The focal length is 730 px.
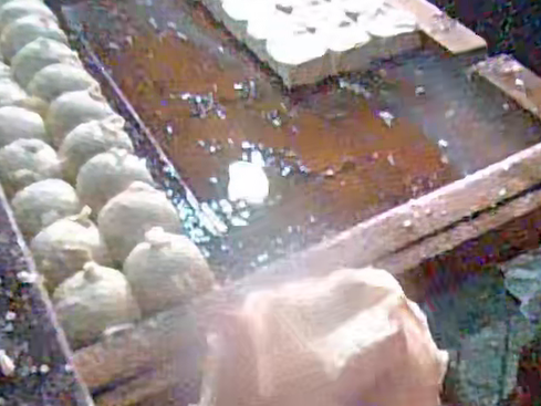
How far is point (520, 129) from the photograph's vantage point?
716 mm

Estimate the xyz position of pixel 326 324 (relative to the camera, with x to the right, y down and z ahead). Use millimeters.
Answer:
(28, 61, 371)

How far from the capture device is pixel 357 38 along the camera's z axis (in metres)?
0.82

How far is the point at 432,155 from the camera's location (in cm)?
71.1

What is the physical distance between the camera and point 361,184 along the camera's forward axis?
27.08 inches

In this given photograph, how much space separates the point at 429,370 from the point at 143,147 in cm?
42.1

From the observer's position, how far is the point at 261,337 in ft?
1.18

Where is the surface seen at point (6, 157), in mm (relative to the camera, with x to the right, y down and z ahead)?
(-230, -40, 654)

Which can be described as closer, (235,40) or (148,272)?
(148,272)

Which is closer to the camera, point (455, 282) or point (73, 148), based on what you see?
point (455, 282)

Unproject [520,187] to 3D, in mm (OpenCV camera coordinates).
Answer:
(217, -13, 625)

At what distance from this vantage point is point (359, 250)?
1.935 ft

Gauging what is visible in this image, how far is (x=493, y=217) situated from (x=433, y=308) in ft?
0.33

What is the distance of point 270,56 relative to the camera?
808mm

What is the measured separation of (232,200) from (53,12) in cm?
37.8

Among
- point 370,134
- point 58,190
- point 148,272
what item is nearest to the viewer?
point 148,272

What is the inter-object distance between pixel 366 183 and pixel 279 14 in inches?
10.57

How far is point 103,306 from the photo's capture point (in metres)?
0.56

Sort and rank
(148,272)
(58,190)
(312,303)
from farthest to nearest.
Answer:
(58,190)
(148,272)
(312,303)

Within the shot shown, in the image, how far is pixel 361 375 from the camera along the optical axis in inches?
14.15

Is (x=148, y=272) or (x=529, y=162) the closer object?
(x=148, y=272)

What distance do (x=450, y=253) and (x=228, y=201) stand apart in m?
0.21

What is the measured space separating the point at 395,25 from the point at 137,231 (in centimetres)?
41.5
